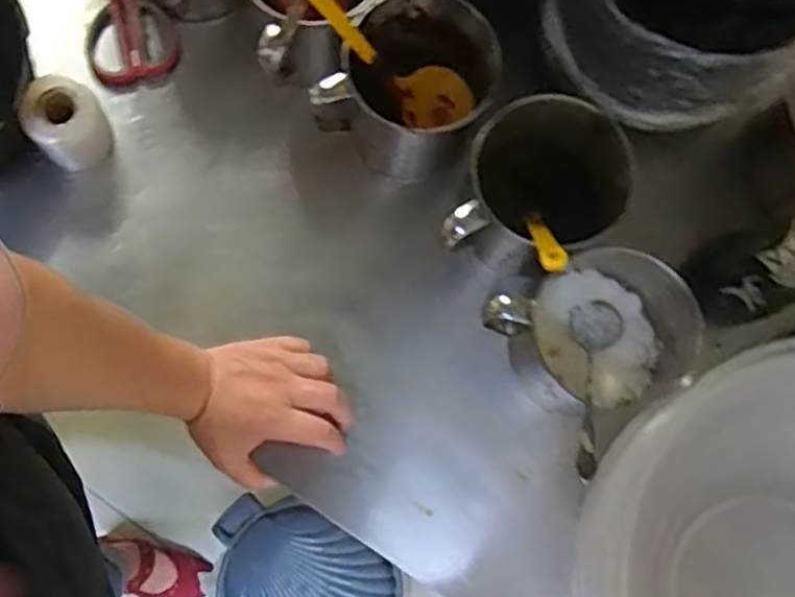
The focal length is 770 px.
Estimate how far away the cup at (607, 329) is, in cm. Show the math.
Edge pixels: (516, 375), (689, 288)
Real size ~ 14.3 cm
Size in the image = sqrt((689 - 516)**2 + (375 - 288)**2) = 194 px
Distance = focal length * real size / size in the image = 770 * 14.3 / 194 = 56.8 cm
